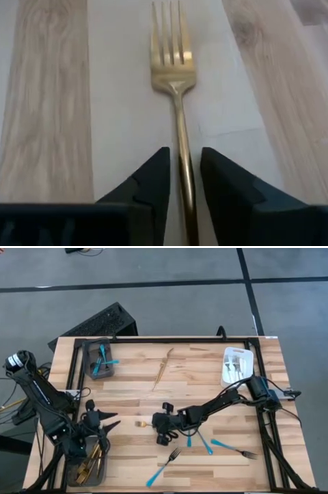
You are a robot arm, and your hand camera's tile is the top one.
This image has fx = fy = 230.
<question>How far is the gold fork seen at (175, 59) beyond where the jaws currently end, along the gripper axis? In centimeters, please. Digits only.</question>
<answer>2.3</answer>
